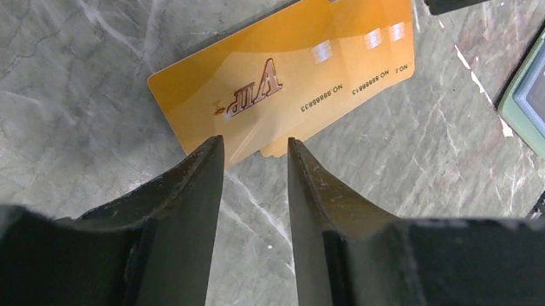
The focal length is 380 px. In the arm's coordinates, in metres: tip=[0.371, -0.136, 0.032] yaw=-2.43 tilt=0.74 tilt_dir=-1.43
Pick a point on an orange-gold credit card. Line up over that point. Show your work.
Orange-gold credit card: pixel (256, 83)
Where the gripper would land: (236, 130)
Offset right in the picture ~ 0.010 m
Offset up in the picture ~ 0.021 m
Picture right, in the arm's axes = (cos(yaw), sin(yaw)) = (cos(-2.43), sin(-2.43)) = (-0.757, -0.653)
Picture up, in the arm's axes = (-sin(yaw), cos(yaw)) = (0.653, -0.757)
Move = offset right * picture right + offset up * picture up = 0.010 * (-0.757, -0.653) + 0.021 * (0.653, -0.757) = (0.006, -0.022) m
Goal = tip + move = (0.371, -0.136) + (0.006, -0.022) = (0.377, -0.158) m
Length of the move = sqrt(0.006**2 + (-0.022)**2) = 0.023 m
Lined up to begin with (within 0.02 m)? 0.023 >= 0.02, so no
